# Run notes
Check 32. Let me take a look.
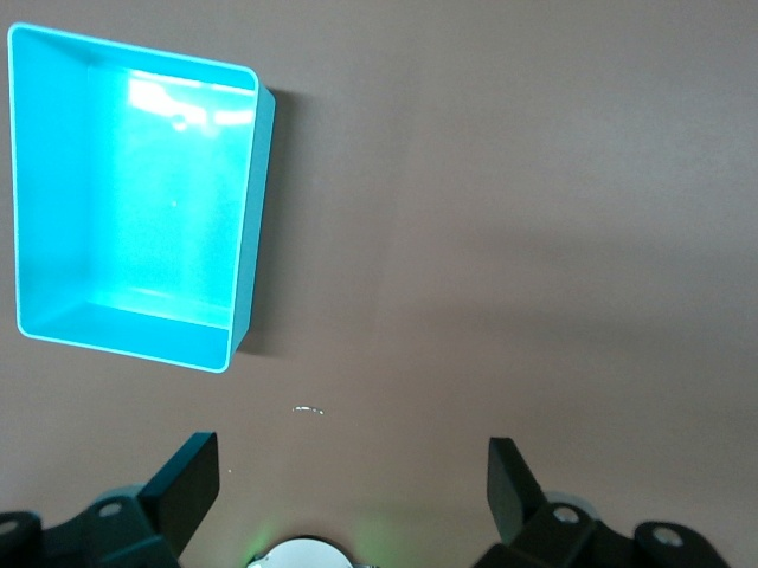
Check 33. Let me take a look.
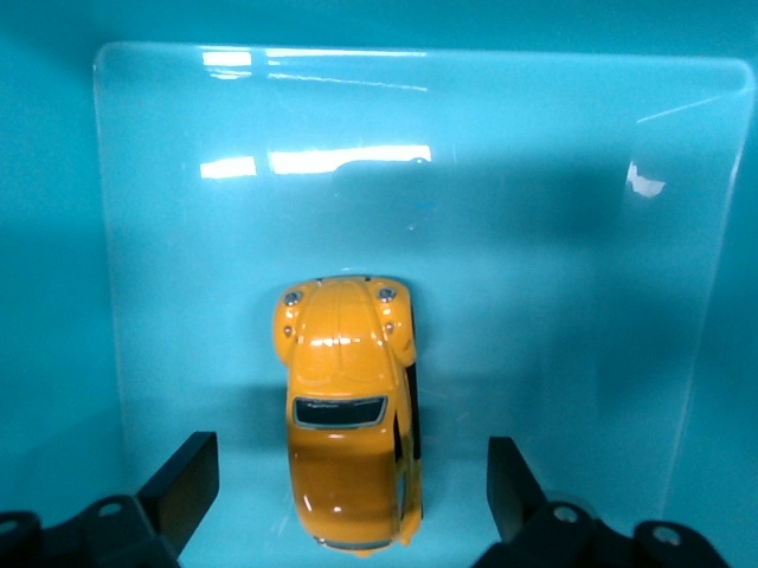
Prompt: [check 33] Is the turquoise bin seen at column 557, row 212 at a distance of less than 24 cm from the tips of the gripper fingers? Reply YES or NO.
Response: YES

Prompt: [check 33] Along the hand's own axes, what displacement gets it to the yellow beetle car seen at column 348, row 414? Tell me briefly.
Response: Approximately 0.0 cm to the left, 2.4 cm up and 1.6 cm back.

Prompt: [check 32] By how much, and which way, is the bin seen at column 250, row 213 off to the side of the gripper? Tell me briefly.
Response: Something like 13.9 cm to the left.

